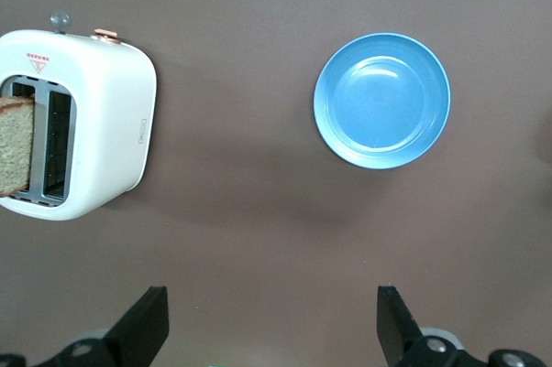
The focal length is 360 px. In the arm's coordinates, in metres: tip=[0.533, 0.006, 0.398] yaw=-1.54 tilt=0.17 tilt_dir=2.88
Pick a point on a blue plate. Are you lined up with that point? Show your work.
Blue plate: at (381, 95)
Spot straight below the gripper: (302, 133)
Error right in the picture ≈ 0.121 m
Error up in the picture ≈ 0.057 m
Picture right, in the arm's axes = (cos(yaw), sin(yaw)) = (cos(-1.54), sin(-1.54)) = (0.031, -1.000)
Picture up, in the arm's axes = (-sin(yaw), cos(yaw)) = (1.000, 0.031)
Move = error right × picture right + error up × picture up = 0.121 × (0.031, -1.000) + 0.057 × (1.000, 0.031) = (0.061, -0.119) m
New position = tip + move = (0.533, 0.006) + (0.061, -0.119) = (0.594, -0.113) m
Length of the move = √(0.061² + (-0.119)²) = 0.134 m
Lined up (within 0.02 m)? 0.134 ≥ 0.02, so no
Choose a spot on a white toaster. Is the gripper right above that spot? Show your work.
White toaster: at (93, 84)
Spot straight below the gripper: (302, 133)
Error right in the picture ≈ -0.229 m
Error up in the picture ≈ 0.088 m
Picture right, in the arm's axes = (cos(yaw), sin(yaw)) = (cos(-1.54), sin(-1.54)) = (0.031, -1.000)
Picture up, in the arm's axes = (-sin(yaw), cos(yaw)) = (1.000, 0.031)
Move = error right × picture right + error up × picture up = -0.229 × (0.031, -1.000) + 0.088 × (1.000, 0.031) = (0.081, 0.232) m
New position = tip + move = (0.533, 0.006) + (0.081, 0.232) = (0.614, 0.238) m
Length of the move = √(0.081² + 0.232²) = 0.246 m
Lined up (within 0.02 m)? 0.246 ≥ 0.02, so no
